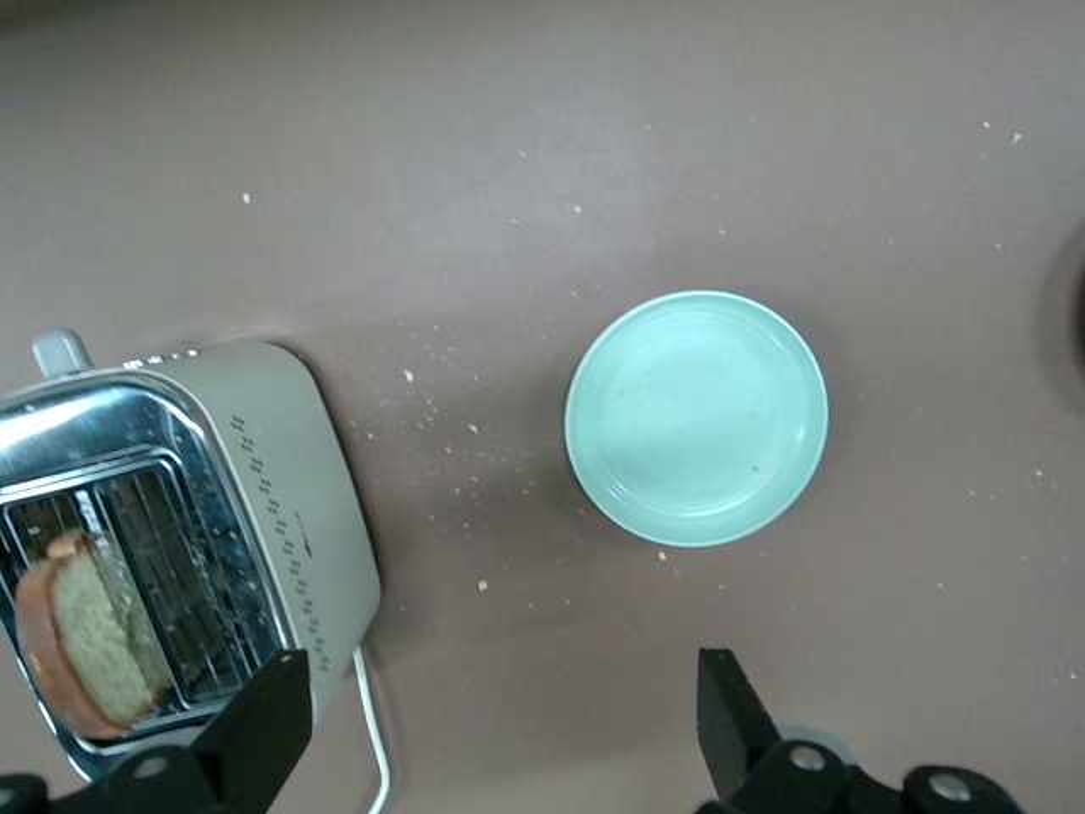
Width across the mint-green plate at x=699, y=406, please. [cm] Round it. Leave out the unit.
20
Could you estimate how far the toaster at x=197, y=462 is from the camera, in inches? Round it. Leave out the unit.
14
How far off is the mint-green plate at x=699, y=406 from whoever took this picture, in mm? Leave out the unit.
516
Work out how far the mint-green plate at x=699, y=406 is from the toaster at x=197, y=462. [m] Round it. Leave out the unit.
0.35
